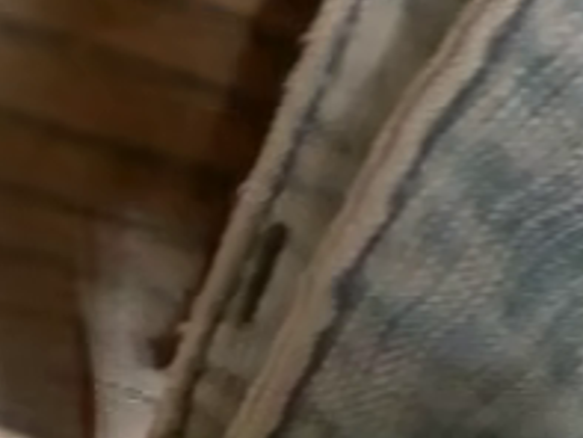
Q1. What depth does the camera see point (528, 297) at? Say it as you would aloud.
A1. nine centimetres

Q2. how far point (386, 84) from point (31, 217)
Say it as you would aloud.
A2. four centimetres

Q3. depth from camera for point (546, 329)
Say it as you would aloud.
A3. ten centimetres

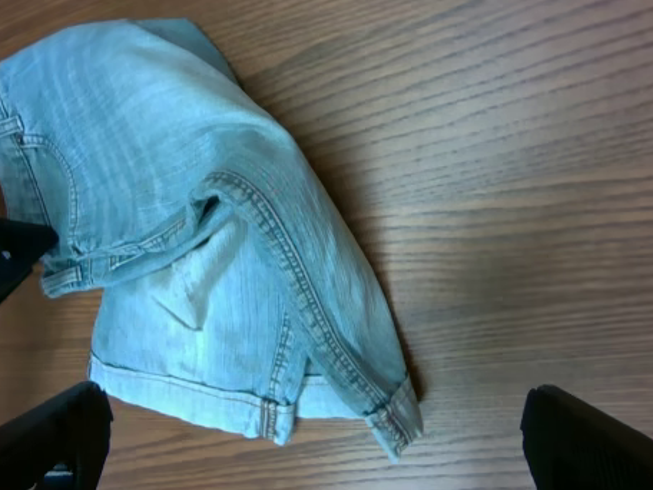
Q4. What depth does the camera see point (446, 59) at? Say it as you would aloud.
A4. thirty centimetres

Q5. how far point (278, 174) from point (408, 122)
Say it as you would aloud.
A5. ten centimetres

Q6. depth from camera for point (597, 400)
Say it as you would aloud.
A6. thirty centimetres

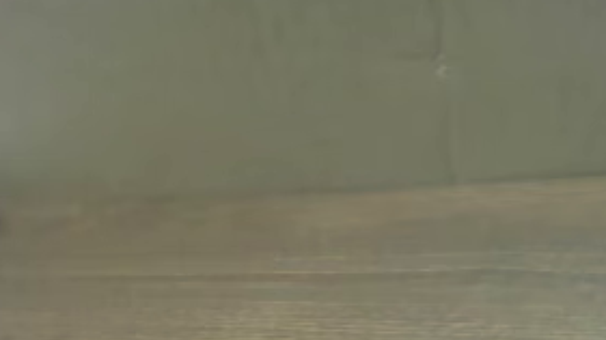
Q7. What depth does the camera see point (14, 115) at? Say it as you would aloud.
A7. seventy-seven centimetres

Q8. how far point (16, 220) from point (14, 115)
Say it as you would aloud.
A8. twelve centimetres

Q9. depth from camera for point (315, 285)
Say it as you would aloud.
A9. fifty-two centimetres

